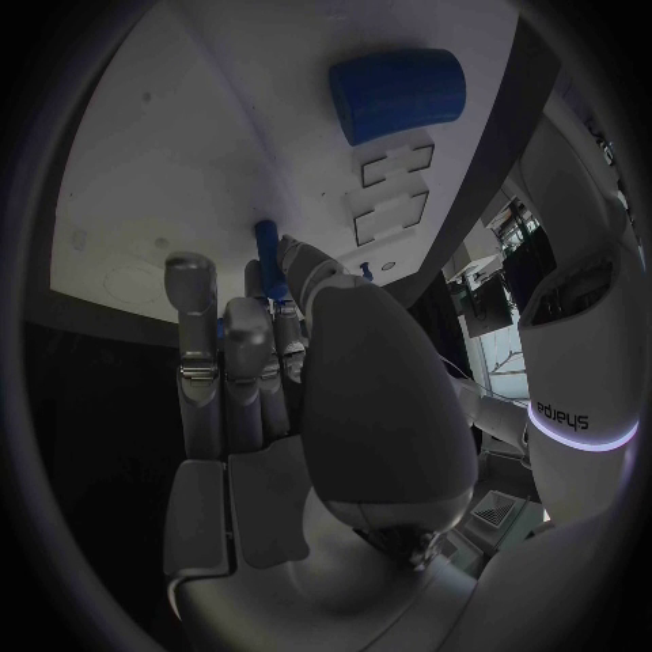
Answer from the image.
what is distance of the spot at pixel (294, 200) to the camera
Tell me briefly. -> Around 12.2 centimetres.
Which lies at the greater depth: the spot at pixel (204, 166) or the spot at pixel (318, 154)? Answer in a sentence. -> My answer is the spot at pixel (318, 154).
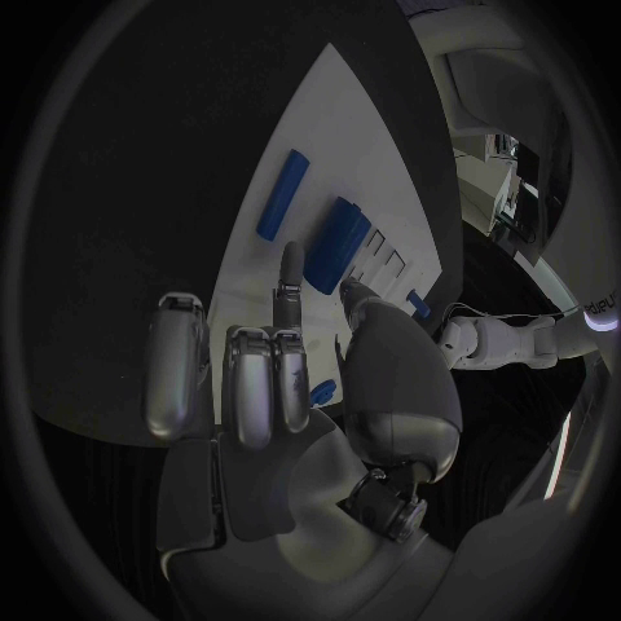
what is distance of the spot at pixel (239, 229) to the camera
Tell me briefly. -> Around 11.4 centimetres.
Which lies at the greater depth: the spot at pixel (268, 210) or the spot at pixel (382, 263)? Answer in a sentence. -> My answer is the spot at pixel (382, 263).
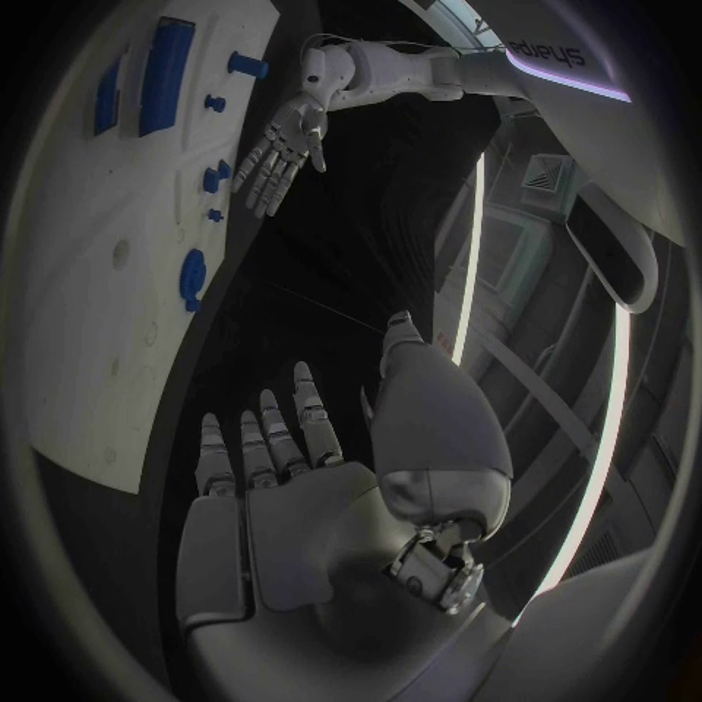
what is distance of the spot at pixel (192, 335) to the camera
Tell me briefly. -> Around 30.7 centimetres.
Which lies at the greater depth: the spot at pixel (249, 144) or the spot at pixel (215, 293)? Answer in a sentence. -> My answer is the spot at pixel (215, 293).
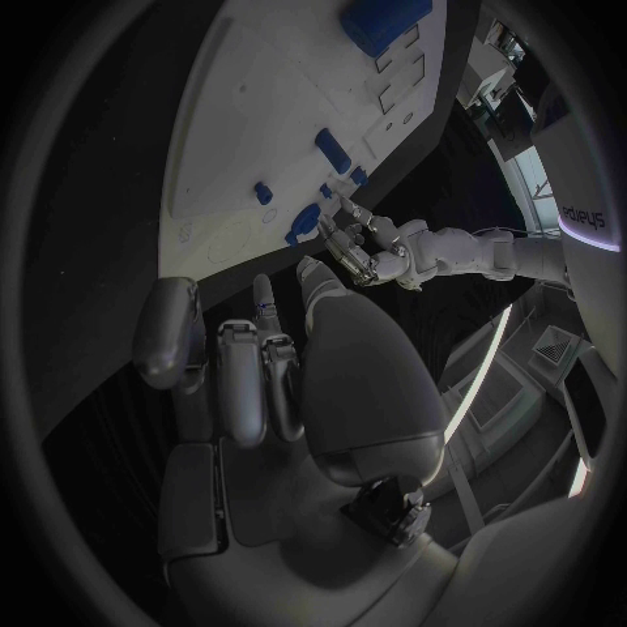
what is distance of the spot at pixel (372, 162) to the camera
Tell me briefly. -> Around 28.7 centimetres.
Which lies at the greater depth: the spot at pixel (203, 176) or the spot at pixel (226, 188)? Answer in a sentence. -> My answer is the spot at pixel (226, 188).
